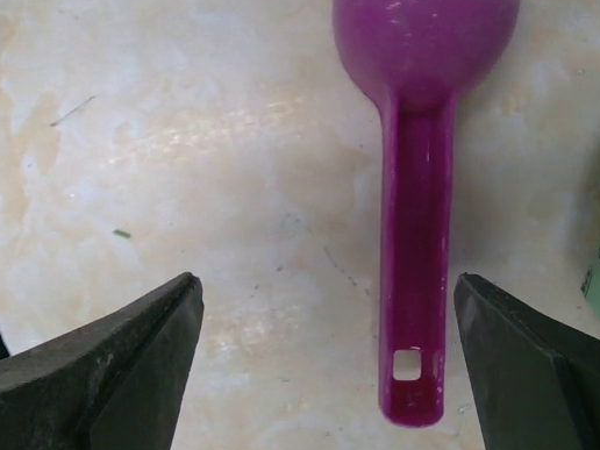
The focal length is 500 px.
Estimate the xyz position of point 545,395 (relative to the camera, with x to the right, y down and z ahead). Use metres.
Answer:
(0.043, 0.030, 0.085)

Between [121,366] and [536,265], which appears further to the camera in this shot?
[536,265]

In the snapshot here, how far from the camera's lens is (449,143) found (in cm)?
16.2

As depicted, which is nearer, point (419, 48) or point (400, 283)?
point (419, 48)

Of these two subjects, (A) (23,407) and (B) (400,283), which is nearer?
(A) (23,407)

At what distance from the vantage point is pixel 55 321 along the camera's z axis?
8.36 inches

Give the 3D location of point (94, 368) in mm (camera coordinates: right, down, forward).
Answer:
(-34, 24, 88)

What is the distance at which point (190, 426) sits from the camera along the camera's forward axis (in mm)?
219

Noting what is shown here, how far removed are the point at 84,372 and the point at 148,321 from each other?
2.8 cm

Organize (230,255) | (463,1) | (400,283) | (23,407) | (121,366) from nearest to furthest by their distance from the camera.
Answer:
(23,407)
(121,366)
(463,1)
(400,283)
(230,255)

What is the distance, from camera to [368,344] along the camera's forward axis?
203 millimetres

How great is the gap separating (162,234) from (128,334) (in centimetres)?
10.1

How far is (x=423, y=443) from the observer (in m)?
0.212

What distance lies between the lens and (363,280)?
0.646 ft

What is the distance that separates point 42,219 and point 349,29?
13.8cm

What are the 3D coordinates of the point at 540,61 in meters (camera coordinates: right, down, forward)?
(0.086, -0.059, 0.172)

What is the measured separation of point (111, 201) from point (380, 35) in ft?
0.392

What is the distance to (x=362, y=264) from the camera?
0.196 m

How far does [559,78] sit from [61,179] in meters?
0.189

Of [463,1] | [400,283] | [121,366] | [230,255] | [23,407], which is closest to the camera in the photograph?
[23,407]

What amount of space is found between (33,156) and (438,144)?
0.150m

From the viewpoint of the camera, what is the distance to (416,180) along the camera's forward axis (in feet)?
0.538

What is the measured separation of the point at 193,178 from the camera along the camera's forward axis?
19.4 centimetres
